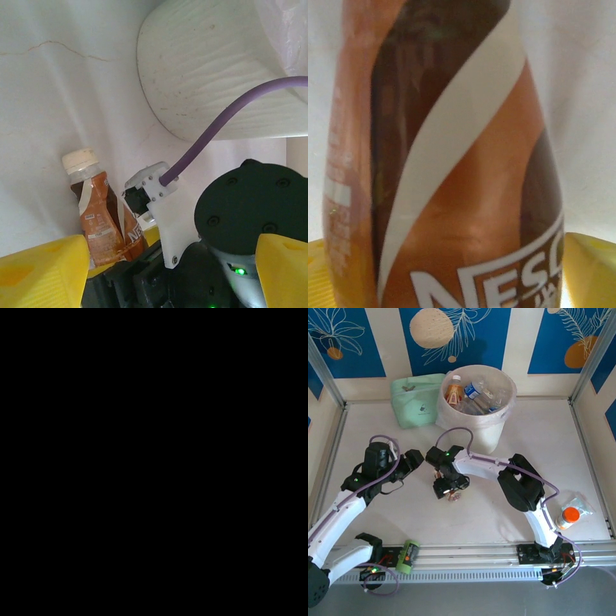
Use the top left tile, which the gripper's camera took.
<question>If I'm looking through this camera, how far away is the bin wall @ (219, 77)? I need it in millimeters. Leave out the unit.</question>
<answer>238</answer>
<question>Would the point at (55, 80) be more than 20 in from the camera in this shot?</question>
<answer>no</answer>
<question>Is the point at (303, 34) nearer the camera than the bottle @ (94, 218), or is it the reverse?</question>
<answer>point at (303, 34)</answer>
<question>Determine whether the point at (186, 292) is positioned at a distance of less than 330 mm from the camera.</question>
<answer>yes</answer>
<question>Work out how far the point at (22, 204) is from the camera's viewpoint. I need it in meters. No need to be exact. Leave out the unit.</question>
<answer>0.23</answer>
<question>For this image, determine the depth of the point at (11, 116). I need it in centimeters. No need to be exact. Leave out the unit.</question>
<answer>23</answer>
